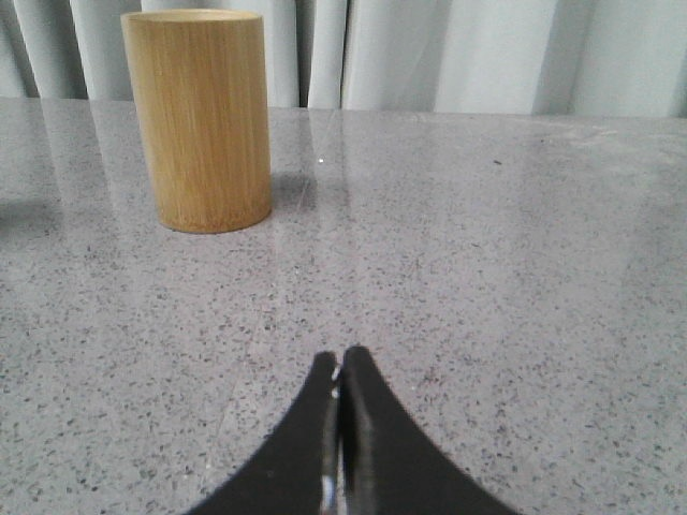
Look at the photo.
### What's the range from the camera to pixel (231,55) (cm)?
I'd say 30.3 centimetres.

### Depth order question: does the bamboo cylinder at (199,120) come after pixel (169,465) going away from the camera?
Yes

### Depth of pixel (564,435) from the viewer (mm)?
About 201 millimetres.

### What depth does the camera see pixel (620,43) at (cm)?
About 63.2 centimetres.

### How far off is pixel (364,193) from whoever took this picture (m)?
0.416 metres, roughly.

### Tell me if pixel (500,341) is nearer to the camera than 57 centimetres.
Yes

